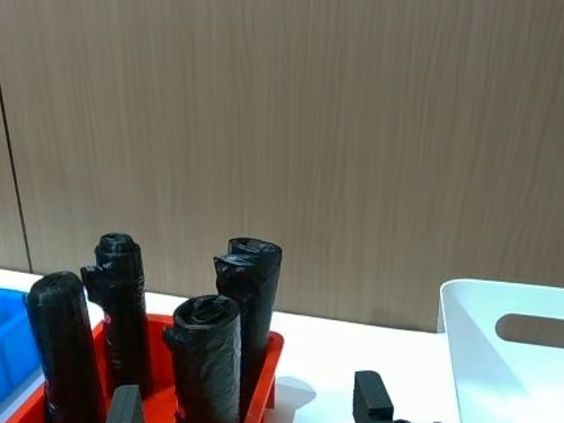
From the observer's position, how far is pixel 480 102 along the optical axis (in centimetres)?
52.3

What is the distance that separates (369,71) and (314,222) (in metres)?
0.17

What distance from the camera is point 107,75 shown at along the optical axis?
0.60 m

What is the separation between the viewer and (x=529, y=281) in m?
0.57

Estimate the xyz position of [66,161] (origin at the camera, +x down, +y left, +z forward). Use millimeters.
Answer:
(-65, 278, 651)

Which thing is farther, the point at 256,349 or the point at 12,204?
the point at 12,204

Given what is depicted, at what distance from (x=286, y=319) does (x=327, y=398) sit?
0.501 feet

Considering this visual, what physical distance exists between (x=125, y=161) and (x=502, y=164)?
423 mm

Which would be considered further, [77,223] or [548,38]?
[77,223]

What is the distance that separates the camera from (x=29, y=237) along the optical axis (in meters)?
0.70

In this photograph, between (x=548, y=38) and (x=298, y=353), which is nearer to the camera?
(x=548, y=38)

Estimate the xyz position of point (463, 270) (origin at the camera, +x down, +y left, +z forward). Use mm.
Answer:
(66, -198, 587)

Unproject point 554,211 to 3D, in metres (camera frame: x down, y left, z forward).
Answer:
(0.001, -0.271, 0.542)

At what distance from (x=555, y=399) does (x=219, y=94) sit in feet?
1.50

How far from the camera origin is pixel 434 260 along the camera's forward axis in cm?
59.0

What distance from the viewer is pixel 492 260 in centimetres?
57.5

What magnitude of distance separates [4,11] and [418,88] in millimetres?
492

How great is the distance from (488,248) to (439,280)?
62 mm

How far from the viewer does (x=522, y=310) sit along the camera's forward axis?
0.49 meters

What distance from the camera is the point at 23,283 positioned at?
2.276 ft

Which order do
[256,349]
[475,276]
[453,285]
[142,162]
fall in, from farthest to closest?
[142,162]
[475,276]
[453,285]
[256,349]

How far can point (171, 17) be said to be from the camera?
22.36 inches

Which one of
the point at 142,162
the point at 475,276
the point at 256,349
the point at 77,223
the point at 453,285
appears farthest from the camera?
the point at 77,223
